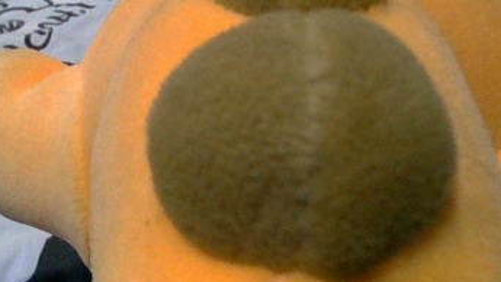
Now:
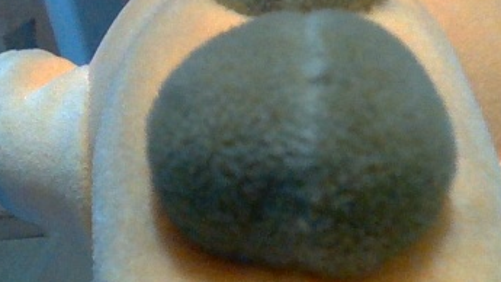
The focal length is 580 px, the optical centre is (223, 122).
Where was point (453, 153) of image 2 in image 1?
on the gripper
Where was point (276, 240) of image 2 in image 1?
on the gripper
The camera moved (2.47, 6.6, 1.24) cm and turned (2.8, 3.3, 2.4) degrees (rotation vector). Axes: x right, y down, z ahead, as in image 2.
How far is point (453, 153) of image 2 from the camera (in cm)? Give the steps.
In image 1: it moves with the camera, so can't triangulate
Depth by eye ≈ 6.5 cm
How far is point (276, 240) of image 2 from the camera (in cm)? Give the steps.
In image 1: it moves with the camera, so can't triangulate
Depth by eye ≈ 6.1 cm
